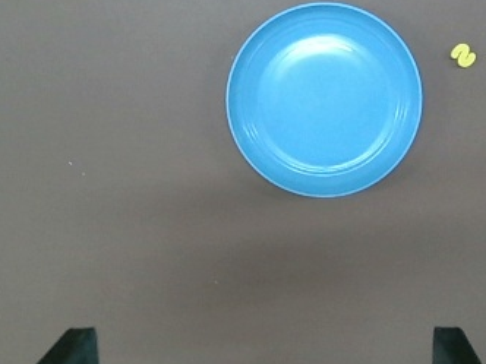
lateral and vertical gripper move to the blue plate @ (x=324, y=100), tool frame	right by 0.031 m; up by 0.052 m
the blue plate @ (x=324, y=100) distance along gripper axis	0.427 m
